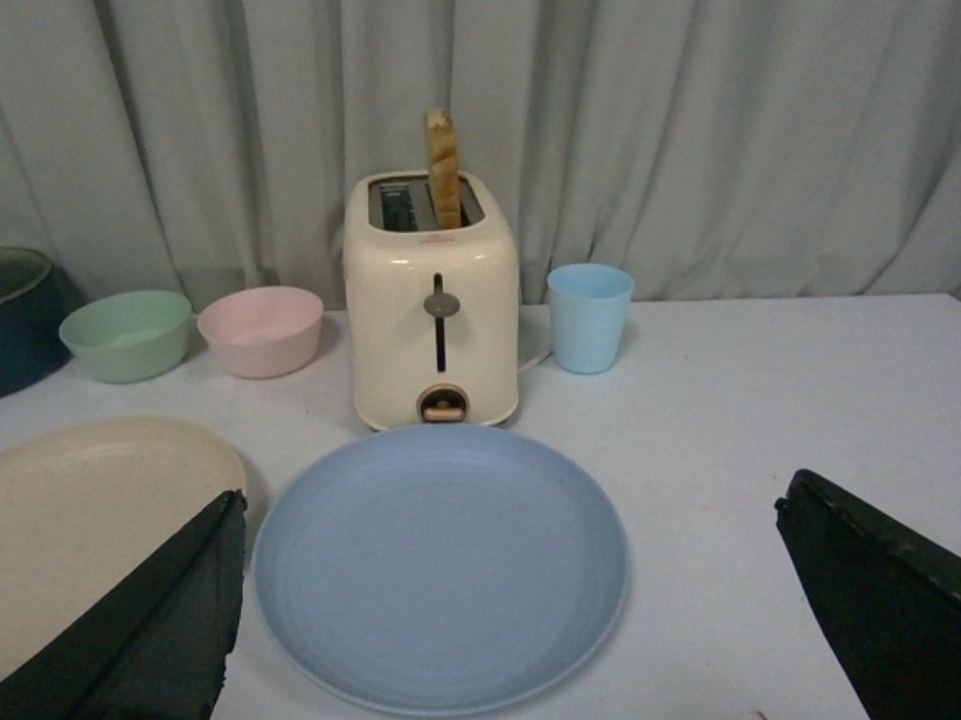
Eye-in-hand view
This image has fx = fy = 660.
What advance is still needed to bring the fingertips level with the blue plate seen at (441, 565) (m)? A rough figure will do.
0.21 meters
